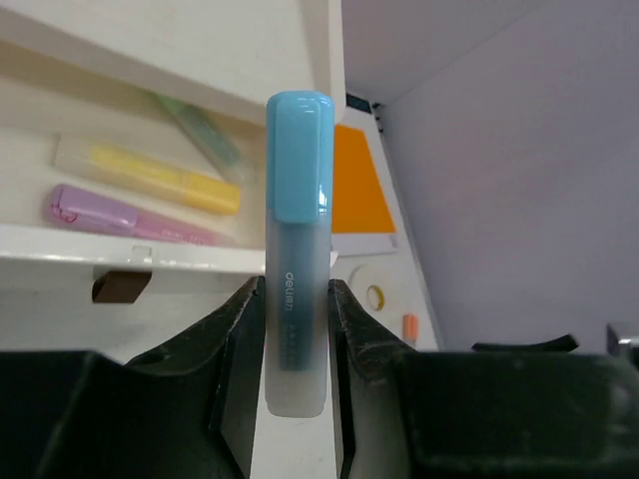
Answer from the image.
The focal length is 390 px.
physical length of the highlighter at column 298, row 230 ... 11 cm
the highlighter at column 298, row 230 est. width ... 2 cm
the highlighter at column 298, row 230 vs the drawer at column 120, row 249 nearer ... the highlighter
true distance the highlighter at column 298, row 230 to the drawer at column 120, row 249 ... 10 cm
